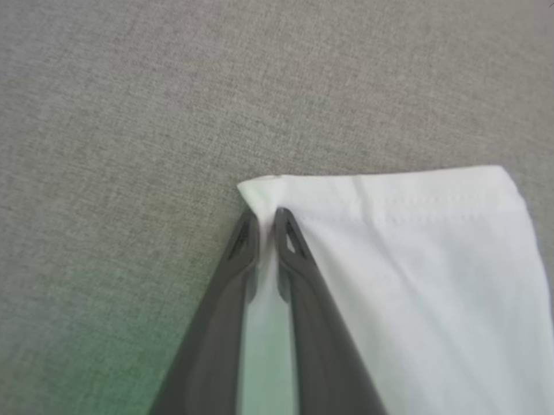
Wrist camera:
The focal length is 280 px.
Question: How far is the surface at (x=456, y=56) from me, looking through this camera (centimetres)? Answer in JSON.
Answer: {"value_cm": 11.8}

Question: How far is the surface at (x=520, y=63) from me, looking through this camera (centimetres)? Answer in JSON.
Answer: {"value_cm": 12.0}

Question: How far is the surface at (x=431, y=150) from me, looking through this camera (centimetres)? Answer in JSON.
Answer: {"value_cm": 10.8}

Question: How far is the surface at (x=540, y=133) from me, looking through this camera (centimetres)? Answer in JSON.
Answer: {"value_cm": 11.5}

Question: How far is the surface at (x=96, y=315) from me, looking through this camera (centimetres)? Answer in JSON.
Answer: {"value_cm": 8.8}

Question: How far is the surface at (x=437, y=294) from me, looking through this camera (centimetres)? Answer in JSON.
Answer: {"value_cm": 10.0}

Question: Work out how far the surface at (x=546, y=380) is from the camera's viewpoint. (Unit: centimetres) Answer in JSON.
Answer: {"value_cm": 9.9}

